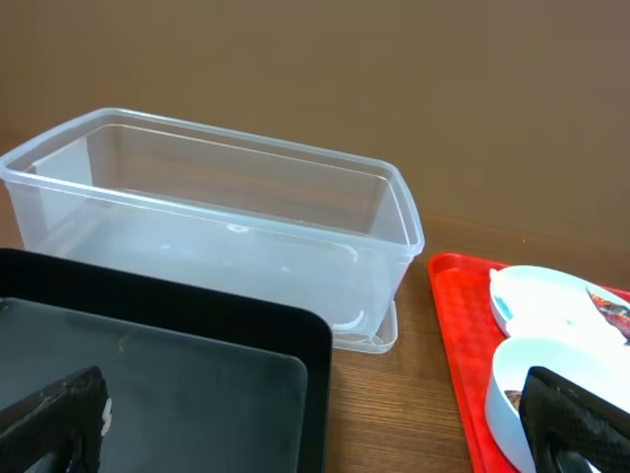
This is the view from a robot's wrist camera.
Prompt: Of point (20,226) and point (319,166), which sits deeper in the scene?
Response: Point (319,166).

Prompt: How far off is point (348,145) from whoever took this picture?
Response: 59.5 cm.

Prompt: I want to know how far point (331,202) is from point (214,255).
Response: 18.6 cm.

